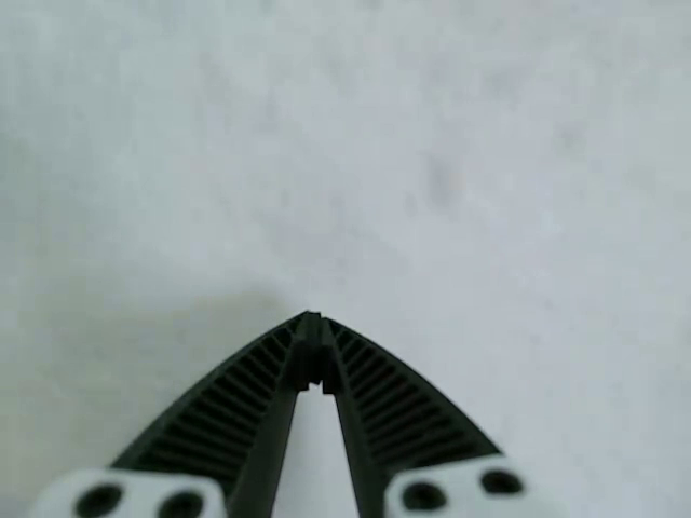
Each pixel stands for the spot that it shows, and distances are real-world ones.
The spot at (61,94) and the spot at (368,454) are 14.2 centimetres apart.
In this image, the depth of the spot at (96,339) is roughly 14.0 centimetres.
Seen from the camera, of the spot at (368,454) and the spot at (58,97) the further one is the spot at (58,97).
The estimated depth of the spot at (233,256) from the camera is 14.4 centimetres.
